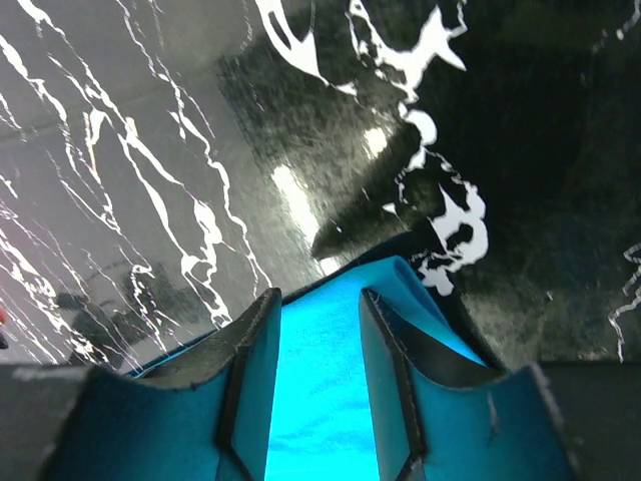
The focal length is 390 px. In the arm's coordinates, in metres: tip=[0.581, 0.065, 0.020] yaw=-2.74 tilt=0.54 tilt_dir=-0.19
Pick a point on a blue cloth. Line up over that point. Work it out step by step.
Blue cloth: at (322, 435)
Going straight down, the gripper lands at: (327, 286)
Error right in the image ~ -0.003 m
Error up in the image ~ -0.104 m
Image right, in the arm's axes = (cos(yaw), sin(yaw)) = (cos(-2.74), sin(-2.74)) = (-0.920, -0.391)
Image up, in the arm's axes = (-sin(yaw), cos(yaw)) = (0.391, -0.920)
Move = error right * image right + error up * image up = -0.003 * (-0.920, -0.391) + (-0.104) * (0.391, -0.920) = (-0.038, 0.097) m
Target = tip + move = (0.581, 0.065) + (-0.038, 0.097) = (0.543, 0.162) m
Length of the move = sqrt((-0.038)**2 + 0.097**2) = 0.104 m
Already lined up (within 0.02 m)? 0.104 >= 0.02, so no
